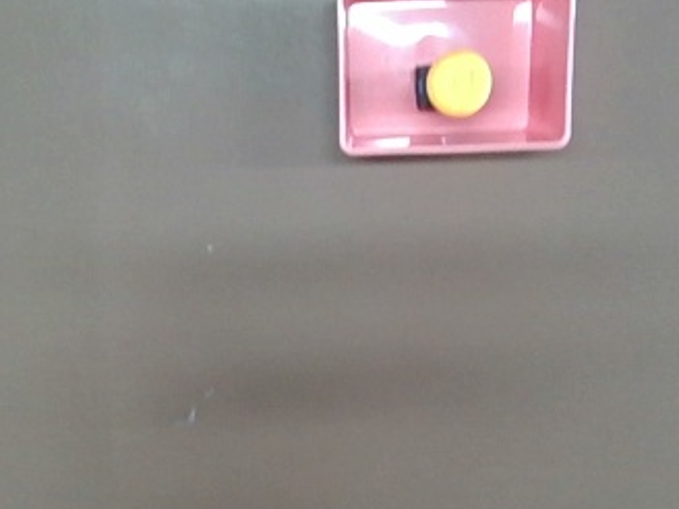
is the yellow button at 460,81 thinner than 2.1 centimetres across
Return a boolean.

false

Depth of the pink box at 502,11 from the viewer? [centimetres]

54.8 centimetres

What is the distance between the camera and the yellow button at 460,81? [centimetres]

48.5 centimetres

